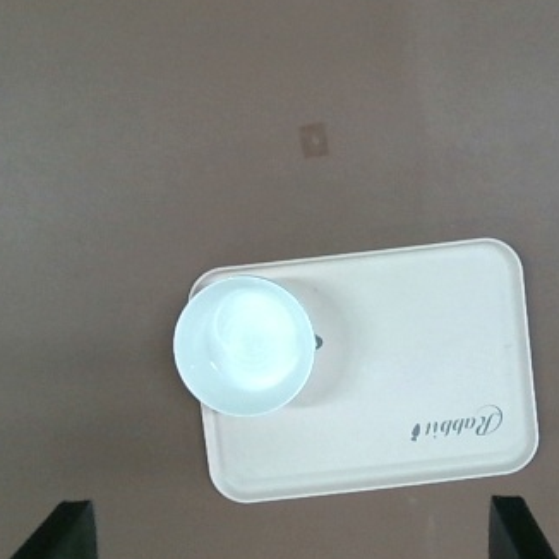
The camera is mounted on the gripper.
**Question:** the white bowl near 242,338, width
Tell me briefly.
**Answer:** Something like 11.9 centimetres.

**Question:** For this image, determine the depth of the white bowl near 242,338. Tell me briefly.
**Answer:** Close to 59.5 centimetres.

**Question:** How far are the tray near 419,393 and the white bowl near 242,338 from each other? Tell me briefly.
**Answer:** Estimated: 17.0 centimetres.

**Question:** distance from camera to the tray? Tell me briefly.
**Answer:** 61.6 centimetres from the camera.

